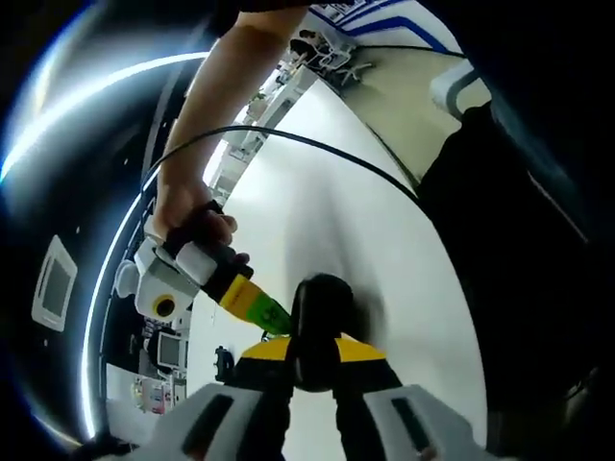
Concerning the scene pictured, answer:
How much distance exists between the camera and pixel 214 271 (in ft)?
0.417

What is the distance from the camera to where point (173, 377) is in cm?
182.3

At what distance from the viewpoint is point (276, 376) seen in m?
0.067

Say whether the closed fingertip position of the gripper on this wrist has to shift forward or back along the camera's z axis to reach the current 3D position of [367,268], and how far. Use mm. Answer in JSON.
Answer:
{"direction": "forward", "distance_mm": 45}

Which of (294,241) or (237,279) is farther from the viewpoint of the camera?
(294,241)

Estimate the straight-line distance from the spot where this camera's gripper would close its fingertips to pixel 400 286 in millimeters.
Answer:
72

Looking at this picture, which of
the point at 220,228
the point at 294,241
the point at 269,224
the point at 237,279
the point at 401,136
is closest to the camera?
the point at 237,279

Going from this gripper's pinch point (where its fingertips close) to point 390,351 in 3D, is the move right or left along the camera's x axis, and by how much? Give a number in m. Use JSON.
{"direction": "right", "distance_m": 0.059}

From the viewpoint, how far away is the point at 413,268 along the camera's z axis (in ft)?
0.443

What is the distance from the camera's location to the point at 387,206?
17.4 centimetres

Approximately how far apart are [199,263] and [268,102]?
2.657m

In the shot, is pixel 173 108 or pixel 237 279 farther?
pixel 173 108

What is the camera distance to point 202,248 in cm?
13.4

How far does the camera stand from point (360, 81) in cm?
199.2

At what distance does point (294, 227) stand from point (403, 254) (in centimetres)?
18.5

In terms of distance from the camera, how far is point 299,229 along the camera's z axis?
11.24 inches

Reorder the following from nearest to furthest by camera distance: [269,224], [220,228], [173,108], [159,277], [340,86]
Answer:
[159,277], [220,228], [269,224], [340,86], [173,108]

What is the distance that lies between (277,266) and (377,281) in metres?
0.178

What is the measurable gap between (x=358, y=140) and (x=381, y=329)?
230 millimetres

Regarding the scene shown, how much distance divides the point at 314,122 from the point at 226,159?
15.615 ft

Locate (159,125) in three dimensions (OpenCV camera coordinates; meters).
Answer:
(-3.369, -2.602, 2.973)

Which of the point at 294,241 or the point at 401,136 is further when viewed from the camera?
the point at 401,136

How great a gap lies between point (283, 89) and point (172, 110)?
3543mm

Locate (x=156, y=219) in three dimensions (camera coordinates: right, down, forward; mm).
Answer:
(-156, -23, 159)

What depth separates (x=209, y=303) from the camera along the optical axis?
616 millimetres

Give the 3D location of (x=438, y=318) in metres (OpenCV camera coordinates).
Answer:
(0.082, 0.049, 0.106)

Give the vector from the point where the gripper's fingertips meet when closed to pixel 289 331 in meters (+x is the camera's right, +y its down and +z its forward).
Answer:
(-0.012, 0.009, 0.002)
